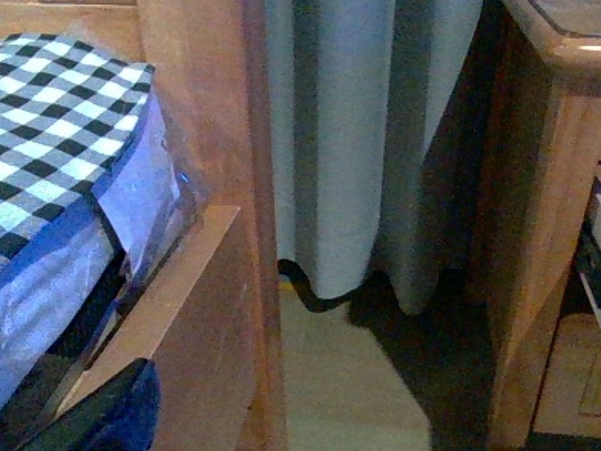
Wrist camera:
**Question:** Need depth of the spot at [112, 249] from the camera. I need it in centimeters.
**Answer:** About 28.9cm

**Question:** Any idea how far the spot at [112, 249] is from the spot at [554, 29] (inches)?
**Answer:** About 12.6in

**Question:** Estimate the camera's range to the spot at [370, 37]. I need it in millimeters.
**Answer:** About 733mm

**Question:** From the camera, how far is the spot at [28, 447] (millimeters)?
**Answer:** About 78mm

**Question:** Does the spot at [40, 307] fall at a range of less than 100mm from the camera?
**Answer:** No

